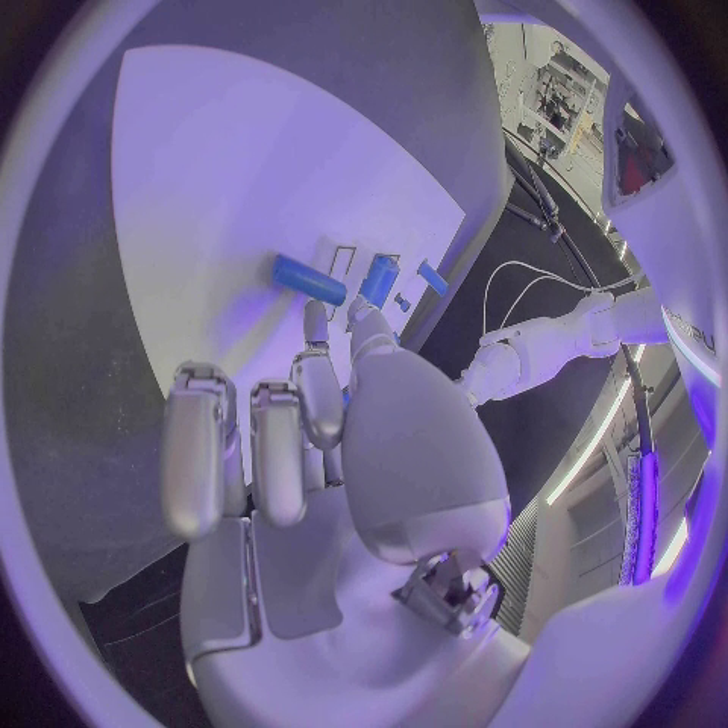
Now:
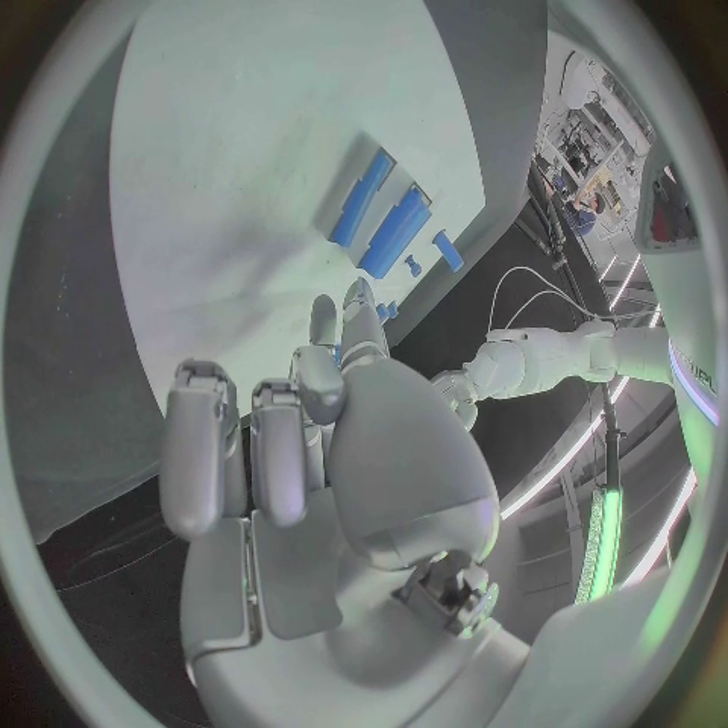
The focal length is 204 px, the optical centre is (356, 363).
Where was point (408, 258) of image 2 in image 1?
[397, 296]
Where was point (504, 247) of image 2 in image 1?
[499, 237]
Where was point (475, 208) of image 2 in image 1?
[454, 225]
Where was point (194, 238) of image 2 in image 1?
[217, 361]
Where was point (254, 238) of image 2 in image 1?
[259, 345]
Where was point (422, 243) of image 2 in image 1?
[405, 281]
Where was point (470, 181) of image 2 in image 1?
[440, 208]
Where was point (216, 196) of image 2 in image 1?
[226, 332]
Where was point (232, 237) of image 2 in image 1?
[244, 350]
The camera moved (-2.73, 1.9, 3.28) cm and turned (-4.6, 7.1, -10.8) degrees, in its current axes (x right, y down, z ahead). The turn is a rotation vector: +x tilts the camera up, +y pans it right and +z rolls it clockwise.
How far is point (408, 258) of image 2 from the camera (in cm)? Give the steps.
Match in image 1: (397, 296)
Lens distortion: too large to triangulate
Depth by eye: about 22.2 cm
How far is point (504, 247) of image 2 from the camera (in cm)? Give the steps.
Match in image 1: (499, 237)
Lens distortion: too large to triangulate
Depth by eye: about 55.7 cm
